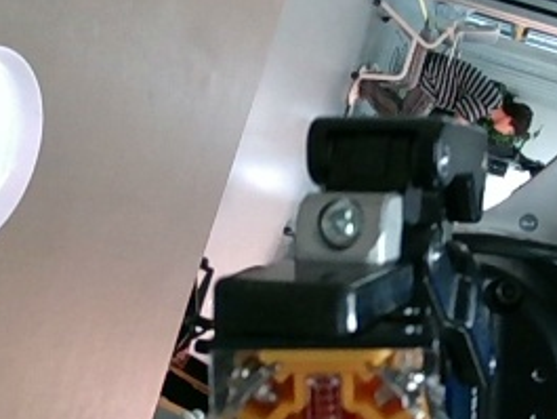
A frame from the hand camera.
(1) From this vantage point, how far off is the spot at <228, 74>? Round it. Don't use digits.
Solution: one hundred twenty-eight centimetres
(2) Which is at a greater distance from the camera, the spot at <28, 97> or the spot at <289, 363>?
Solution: the spot at <28, 97>
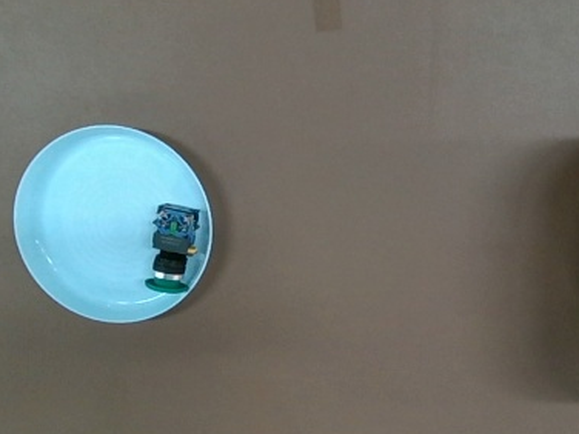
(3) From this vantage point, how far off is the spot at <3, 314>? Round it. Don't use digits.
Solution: sixty-one centimetres
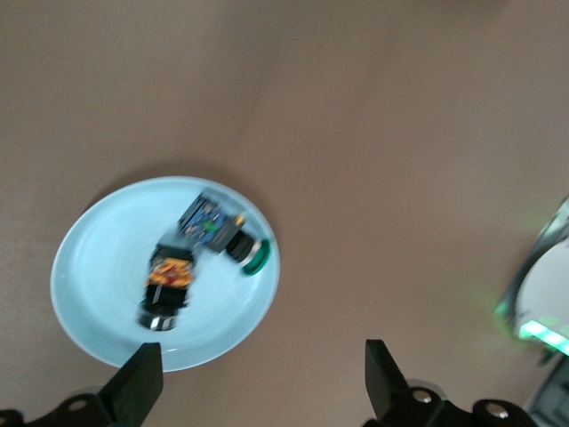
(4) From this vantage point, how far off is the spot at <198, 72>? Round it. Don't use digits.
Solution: twenty-seven centimetres
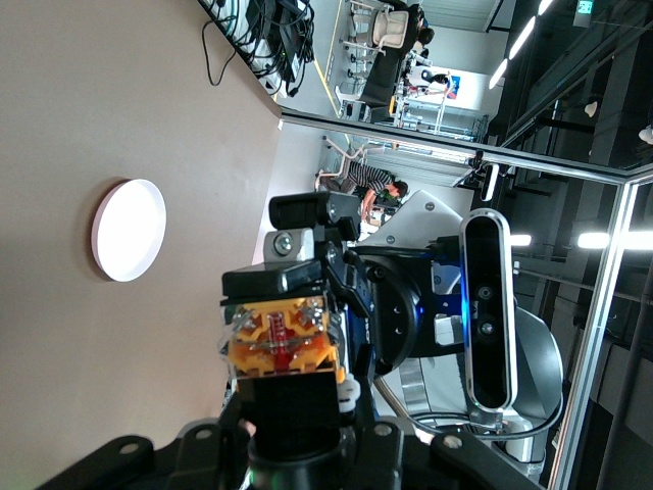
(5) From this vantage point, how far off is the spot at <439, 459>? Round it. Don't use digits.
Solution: ten centimetres
